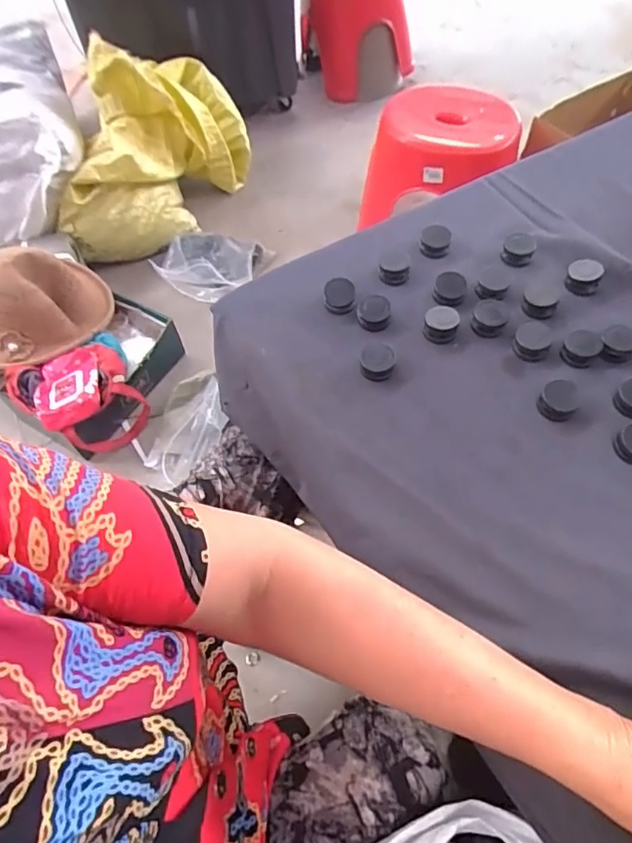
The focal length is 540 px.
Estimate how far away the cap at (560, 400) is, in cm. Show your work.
Opposite edges: (558, 379), (558, 422)
Real size ≈ 3.9 cm
Apparent size = 422 − 379 = 43 px
Depth = focal length × real size ÷ apparent size = 540 × 3.9 ÷ 43 = 49.0 cm
